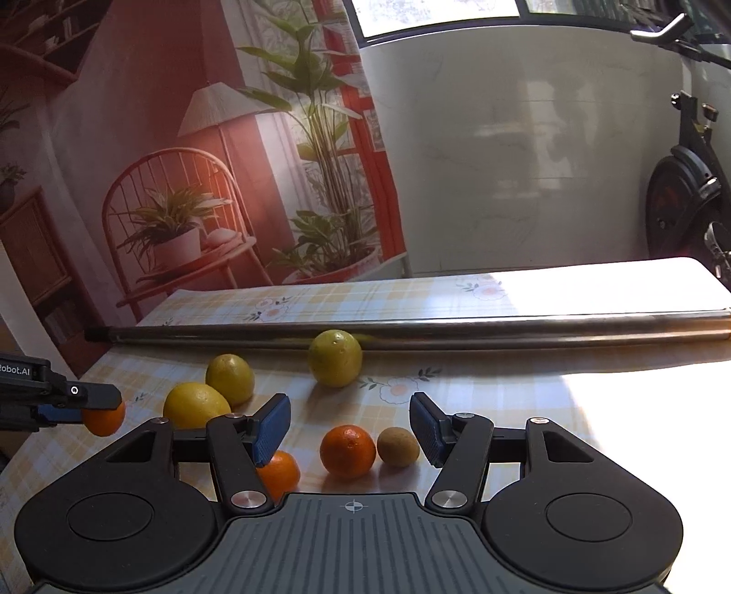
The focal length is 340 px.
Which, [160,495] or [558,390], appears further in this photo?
[558,390]

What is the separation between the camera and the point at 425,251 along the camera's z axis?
54.11 inches

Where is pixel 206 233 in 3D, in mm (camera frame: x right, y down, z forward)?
(-403, -244, 884)

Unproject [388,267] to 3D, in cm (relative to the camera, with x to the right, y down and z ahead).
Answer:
(13.6, -18.4, 120.7)

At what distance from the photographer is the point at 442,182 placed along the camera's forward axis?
1193mm

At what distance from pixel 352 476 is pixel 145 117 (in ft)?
3.17

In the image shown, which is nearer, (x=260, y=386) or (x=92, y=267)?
(x=260, y=386)

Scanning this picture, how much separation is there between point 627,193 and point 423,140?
2.784ft

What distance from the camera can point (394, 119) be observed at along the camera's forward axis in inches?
43.52

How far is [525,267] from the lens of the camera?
1278 millimetres

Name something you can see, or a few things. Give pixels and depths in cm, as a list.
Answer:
- small brown fruit [398,447]: 19.7 cm

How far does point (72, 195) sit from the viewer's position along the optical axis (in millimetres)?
656

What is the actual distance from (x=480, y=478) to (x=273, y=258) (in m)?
1.01

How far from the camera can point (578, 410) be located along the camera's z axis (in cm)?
19.4

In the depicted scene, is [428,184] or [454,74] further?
[428,184]

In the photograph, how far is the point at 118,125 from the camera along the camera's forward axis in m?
0.65

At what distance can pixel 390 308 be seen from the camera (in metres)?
0.37

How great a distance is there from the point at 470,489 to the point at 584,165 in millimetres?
1384
